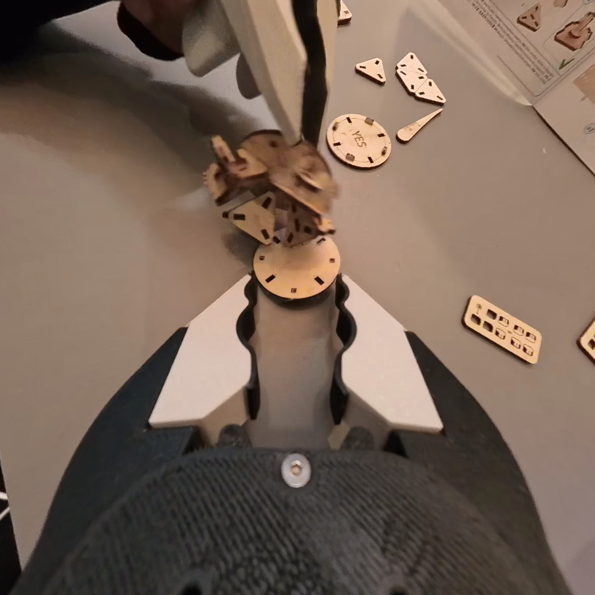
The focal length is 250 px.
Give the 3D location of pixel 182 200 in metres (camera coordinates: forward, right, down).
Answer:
(0.165, -0.076, -0.064)

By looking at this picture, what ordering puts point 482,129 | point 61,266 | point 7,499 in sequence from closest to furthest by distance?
point 7,499 → point 61,266 → point 482,129

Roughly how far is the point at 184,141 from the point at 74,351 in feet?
0.496

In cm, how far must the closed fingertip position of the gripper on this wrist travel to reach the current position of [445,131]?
19.6

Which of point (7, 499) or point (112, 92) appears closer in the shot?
point (7, 499)

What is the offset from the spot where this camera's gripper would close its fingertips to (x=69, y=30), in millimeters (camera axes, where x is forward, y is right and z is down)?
(37, -174, -189)

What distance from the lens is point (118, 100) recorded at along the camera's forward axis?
0.179 m

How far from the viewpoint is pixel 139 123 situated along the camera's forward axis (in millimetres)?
176

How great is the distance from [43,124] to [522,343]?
350mm

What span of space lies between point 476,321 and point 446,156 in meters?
0.142

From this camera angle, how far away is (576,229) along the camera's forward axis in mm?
207

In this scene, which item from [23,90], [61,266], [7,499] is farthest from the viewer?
[23,90]

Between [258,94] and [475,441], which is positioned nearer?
[475,441]

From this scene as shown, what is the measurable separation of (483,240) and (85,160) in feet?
0.937

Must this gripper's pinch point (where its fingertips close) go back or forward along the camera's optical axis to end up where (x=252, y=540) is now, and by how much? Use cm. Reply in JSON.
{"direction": "back", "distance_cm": 11.2}

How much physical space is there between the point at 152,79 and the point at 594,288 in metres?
0.374

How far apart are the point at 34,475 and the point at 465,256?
0.911 ft

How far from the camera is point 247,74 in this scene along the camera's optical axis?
0.449 ft

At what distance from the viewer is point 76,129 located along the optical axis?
16.8 cm

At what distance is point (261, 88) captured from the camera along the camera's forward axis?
96 millimetres

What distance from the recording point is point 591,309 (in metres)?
0.186

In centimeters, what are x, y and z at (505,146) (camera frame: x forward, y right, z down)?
(22.4, 18.7, -13.6)

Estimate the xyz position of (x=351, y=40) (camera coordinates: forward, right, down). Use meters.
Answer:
(0.235, 0.051, -0.242)

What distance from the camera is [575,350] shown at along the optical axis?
0.174 metres

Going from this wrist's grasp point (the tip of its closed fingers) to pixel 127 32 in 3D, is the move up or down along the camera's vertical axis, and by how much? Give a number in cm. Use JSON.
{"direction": "up", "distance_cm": 15.2}

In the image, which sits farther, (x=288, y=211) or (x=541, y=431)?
(x=541, y=431)

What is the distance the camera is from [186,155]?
0.175 metres
